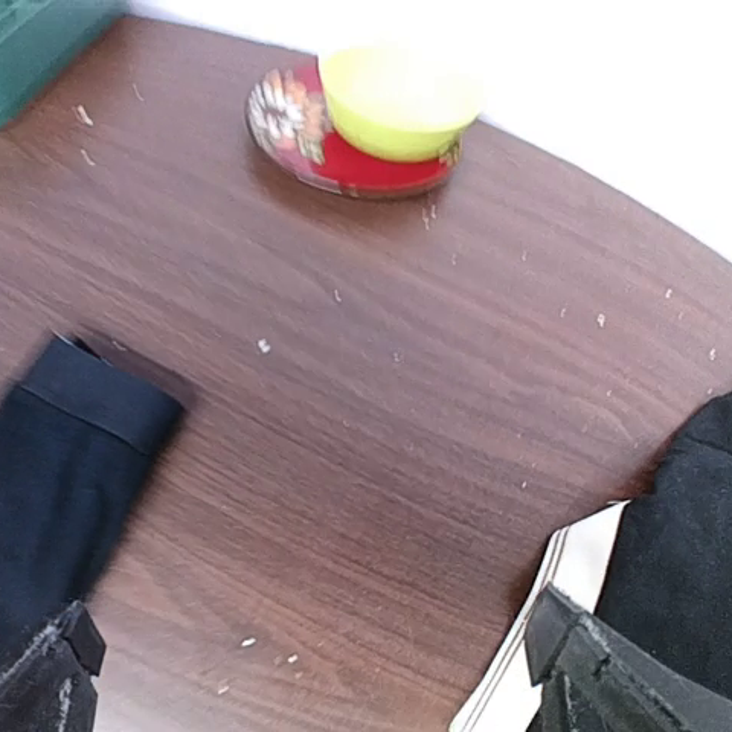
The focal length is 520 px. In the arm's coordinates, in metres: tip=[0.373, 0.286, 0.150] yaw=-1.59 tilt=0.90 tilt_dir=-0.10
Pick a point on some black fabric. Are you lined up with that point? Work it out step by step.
Black fabric: at (6, 540)
Spot straight below the gripper: (286, 624)
Offset right in the picture ≈ -0.131 m
Offset up in the picture ≈ 0.028 m
Picture right, in the arm's axes = (cos(yaw), sin(yaw)) = (cos(-1.59), sin(-1.59)) = (-0.019, -1.000)
Picture up, in the arm's axes = (-sin(yaw), cos(yaw)) = (1.000, -0.019)
Move = offset right × picture right + offset up × picture up = -0.131 × (-0.019, -1.000) + 0.028 × (1.000, -0.019) = (0.030, 0.130) m
Target = tip + move = (0.373, 0.286) + (0.030, 0.130) = (0.403, 0.416) m
Length of the move = √(0.030² + 0.130²) = 0.133 m
Lined up (within 0.02 m)? 0.133 ≥ 0.02, so no
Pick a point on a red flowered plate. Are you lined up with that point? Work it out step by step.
Red flowered plate: at (288, 121)
Spot straight below the gripper: (286, 624)
Offset right in the picture ≈ -0.002 m
Offset up in the picture ≈ 0.329 m
Picture right, in the arm's axes = (cos(yaw), sin(yaw)) = (cos(-1.59), sin(-1.59)) = (-0.019, -1.000)
Picture up, in the arm's axes = (-sin(yaw), cos(yaw)) = (1.000, -0.019)
Move = offset right × picture right + offset up × picture up = -0.002 × (-0.019, -1.000) + 0.329 × (1.000, -0.019) = (0.329, -0.004) m
Target = tip + move = (0.373, 0.286) + (0.329, -0.004) = (0.702, 0.282) m
Length of the move = √(0.329² + (-0.004)²) = 0.329 m
Lined up (within 0.02 m)? 0.329 ≥ 0.02, so no
